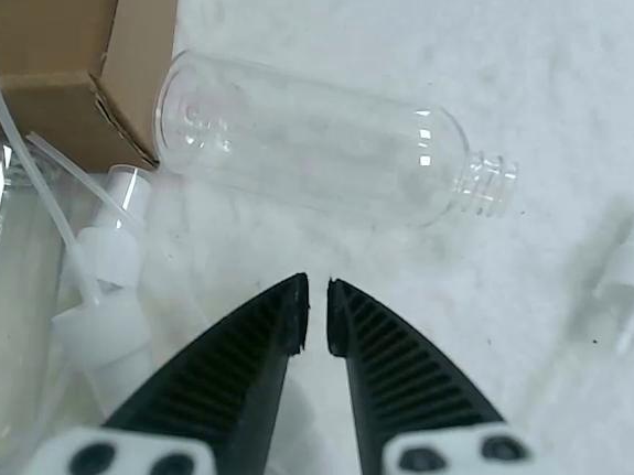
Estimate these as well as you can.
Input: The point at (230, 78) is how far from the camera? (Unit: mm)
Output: 198 mm
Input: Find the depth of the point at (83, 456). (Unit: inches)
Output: 3.0 in
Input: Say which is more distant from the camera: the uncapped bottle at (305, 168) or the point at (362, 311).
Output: The uncapped bottle at (305, 168)
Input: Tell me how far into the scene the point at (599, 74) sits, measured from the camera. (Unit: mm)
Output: 191 mm
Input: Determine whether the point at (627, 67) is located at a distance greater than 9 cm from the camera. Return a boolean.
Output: True
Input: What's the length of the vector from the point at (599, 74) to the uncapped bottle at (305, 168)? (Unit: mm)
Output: 122 mm
